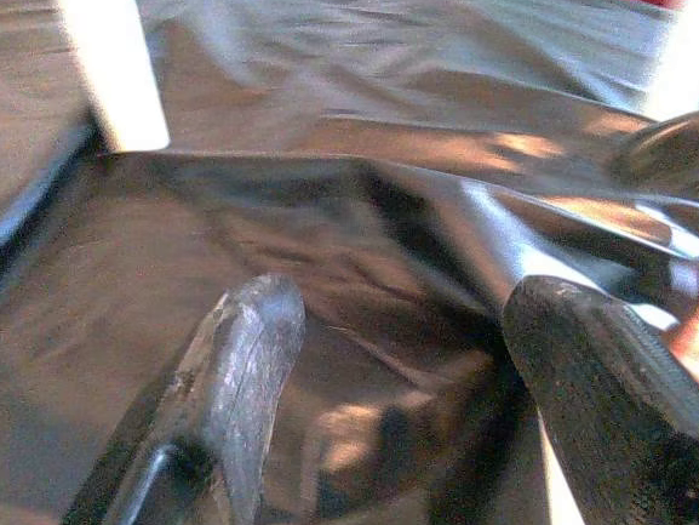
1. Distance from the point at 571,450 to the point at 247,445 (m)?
About 0.050 metres
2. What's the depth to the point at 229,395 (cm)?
About 6.5 centimetres
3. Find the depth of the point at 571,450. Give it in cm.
About 7.6 centimetres
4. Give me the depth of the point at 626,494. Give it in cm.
About 6.3 centimetres
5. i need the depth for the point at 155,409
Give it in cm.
About 6.2 centimetres
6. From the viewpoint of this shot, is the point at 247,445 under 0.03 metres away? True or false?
False
